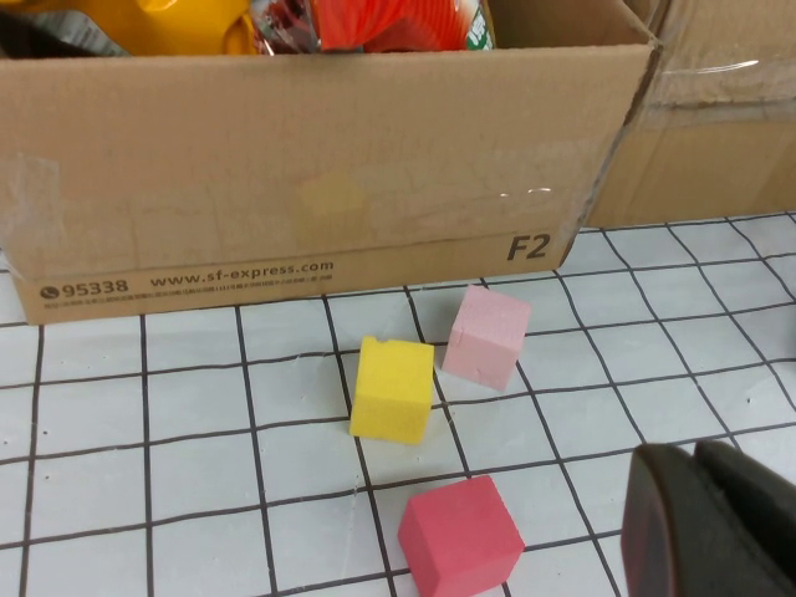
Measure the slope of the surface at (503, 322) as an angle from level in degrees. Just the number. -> 2
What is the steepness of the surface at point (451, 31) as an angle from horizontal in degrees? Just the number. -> 72
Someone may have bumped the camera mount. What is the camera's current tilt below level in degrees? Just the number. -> 46
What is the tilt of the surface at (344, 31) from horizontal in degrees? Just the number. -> 46
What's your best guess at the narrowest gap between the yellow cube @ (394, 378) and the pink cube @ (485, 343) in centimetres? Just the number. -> 2
